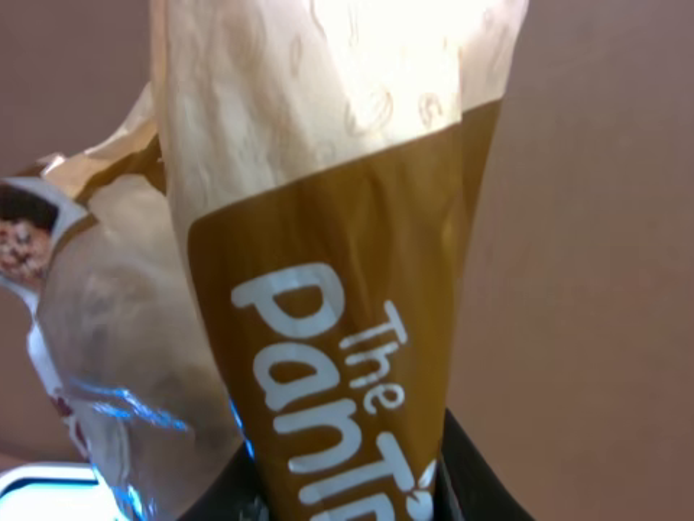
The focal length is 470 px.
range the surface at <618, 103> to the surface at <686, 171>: 5.6 cm
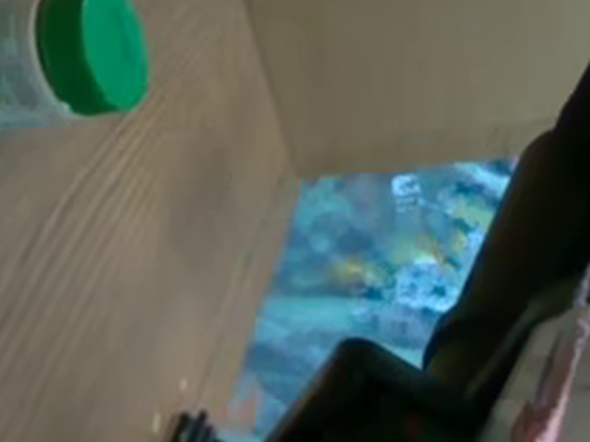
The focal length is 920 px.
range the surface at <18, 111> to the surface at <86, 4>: 6.2 cm
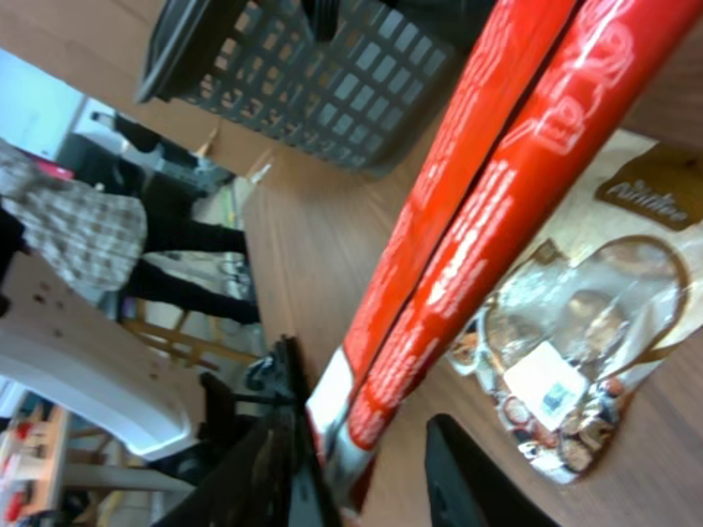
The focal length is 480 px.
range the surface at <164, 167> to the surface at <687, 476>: 410.1 cm
